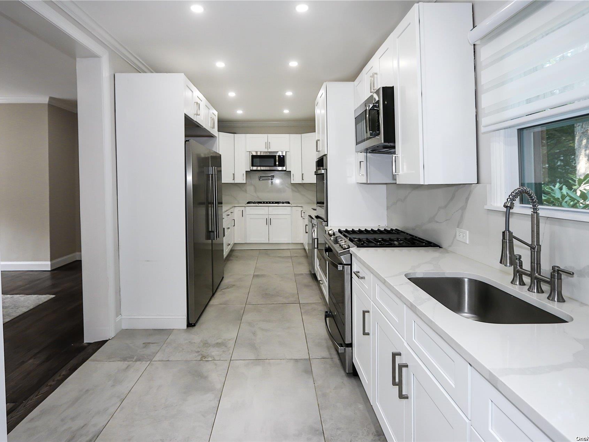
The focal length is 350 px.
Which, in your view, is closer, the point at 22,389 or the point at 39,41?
the point at 22,389

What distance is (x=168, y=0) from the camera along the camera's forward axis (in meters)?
2.53

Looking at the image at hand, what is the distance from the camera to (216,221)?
411cm

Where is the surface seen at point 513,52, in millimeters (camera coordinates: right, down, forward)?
(978, -756, 1602)

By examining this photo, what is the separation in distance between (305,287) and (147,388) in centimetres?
262

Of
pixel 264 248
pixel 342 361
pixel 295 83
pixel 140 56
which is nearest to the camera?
pixel 342 361

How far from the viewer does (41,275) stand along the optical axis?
5151mm

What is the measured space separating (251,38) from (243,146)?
12.9 feet

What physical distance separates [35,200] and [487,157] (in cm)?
625

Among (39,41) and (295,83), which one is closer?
(39,41)

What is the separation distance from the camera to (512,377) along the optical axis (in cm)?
82

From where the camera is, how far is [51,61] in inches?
149

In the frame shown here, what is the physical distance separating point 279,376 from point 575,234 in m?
1.91

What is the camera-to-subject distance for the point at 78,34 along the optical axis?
2632mm

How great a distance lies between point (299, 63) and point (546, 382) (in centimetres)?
381

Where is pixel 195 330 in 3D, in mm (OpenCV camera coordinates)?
(-931, 1034, 3251)

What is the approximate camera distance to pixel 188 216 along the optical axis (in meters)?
3.26

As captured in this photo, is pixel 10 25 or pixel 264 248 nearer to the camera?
pixel 10 25

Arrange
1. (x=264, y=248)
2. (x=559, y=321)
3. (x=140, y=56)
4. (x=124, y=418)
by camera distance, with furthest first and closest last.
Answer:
(x=264, y=248) > (x=140, y=56) > (x=124, y=418) > (x=559, y=321)

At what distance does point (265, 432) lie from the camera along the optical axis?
1.88 meters

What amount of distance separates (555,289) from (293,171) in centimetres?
607

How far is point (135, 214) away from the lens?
3239mm

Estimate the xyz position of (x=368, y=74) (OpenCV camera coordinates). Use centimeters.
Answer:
(64, -127, 304)
